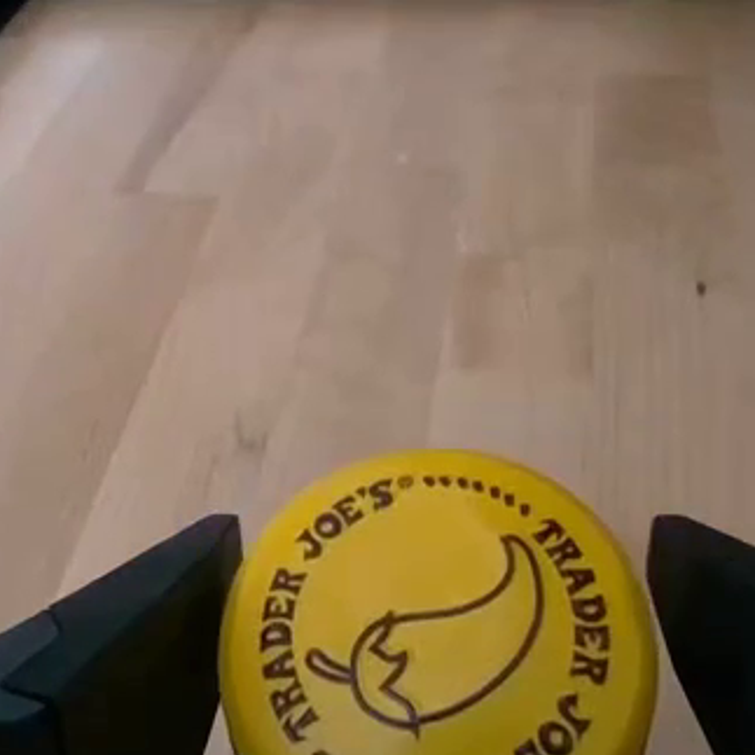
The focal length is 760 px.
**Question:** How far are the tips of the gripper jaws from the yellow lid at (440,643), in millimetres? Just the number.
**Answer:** 31

